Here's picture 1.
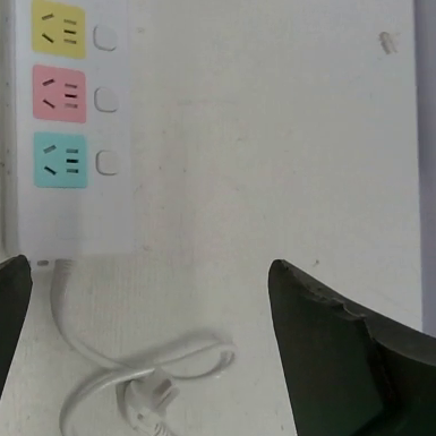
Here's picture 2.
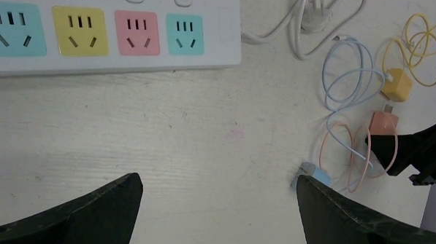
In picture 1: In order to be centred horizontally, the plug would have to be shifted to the right.
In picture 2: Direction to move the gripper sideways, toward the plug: right.
